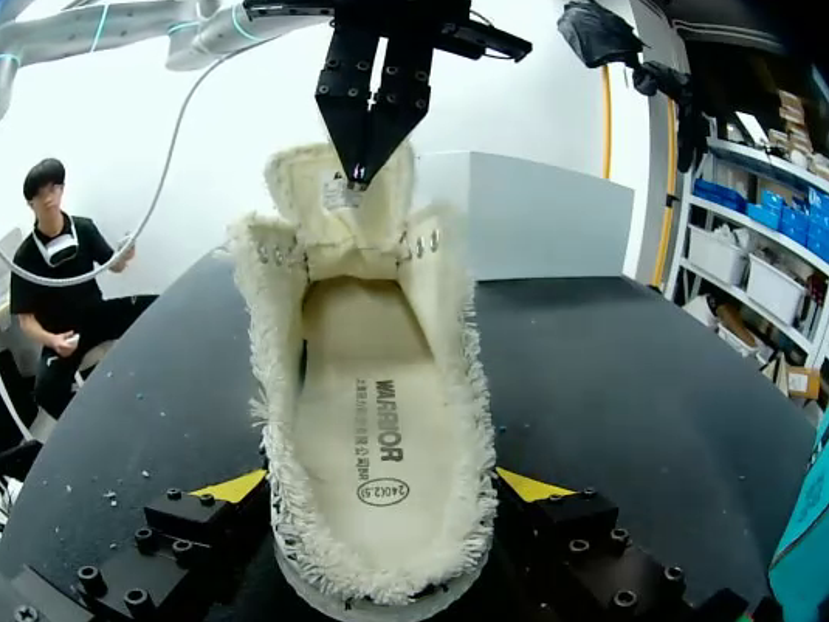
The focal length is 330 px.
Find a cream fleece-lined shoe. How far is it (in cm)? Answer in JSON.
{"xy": [354, 283], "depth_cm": 19.5}
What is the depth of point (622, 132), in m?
1.24
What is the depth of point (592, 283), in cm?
35.9
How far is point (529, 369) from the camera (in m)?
0.20
